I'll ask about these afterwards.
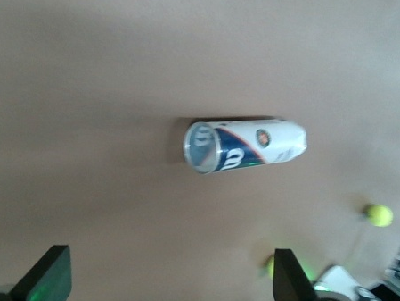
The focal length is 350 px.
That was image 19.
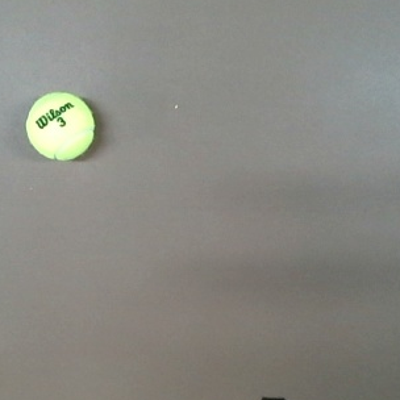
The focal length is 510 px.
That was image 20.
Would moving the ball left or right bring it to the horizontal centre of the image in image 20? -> right
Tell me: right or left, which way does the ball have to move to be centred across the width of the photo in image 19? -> left
